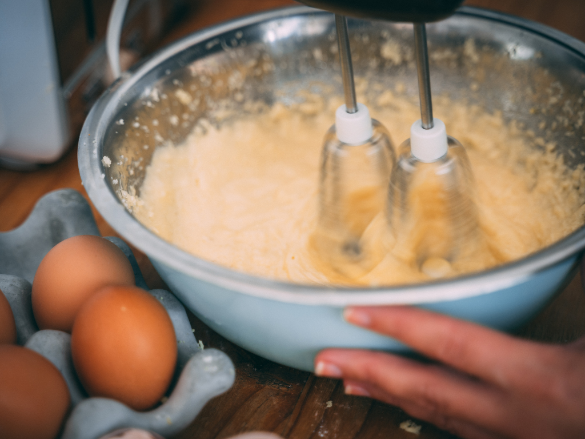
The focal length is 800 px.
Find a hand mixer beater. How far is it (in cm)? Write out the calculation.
Position in the image: (351, 174)
Opposite edges: (345, 20), (345, 274)
Size in pixels = 274 - 20 = 254 px
Actual size ≈ 13.9 cm
Depth = focal length × actual size / size in pixels = 800 × 13.9 / 254 = 43.8 cm
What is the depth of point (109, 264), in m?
0.37
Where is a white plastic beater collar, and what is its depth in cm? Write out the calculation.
Position in the image: (428, 141)
Opposite edges: (425, 163), (433, 118)
Size in pixels = √((433 - 425)² + (163 - 118)²) = 46 px
Actual size ≈ 2.2 cm
Depth = focal length × actual size / size in pixels = 800 × 2.2 / 46 = 38.3 cm
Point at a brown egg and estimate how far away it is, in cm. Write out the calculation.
Position in the image: (124, 346)
Opposite edges: (107, 287), (143, 409)
Size in pixels = √((143 - 107)² + (409 - 287)²) = 127 px
Actual size ≈ 5.3 cm
Depth = focal length × actual size / size in pixels = 800 × 5.3 / 127 = 33.4 cm
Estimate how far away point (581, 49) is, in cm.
42.1
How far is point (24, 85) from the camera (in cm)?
49.9
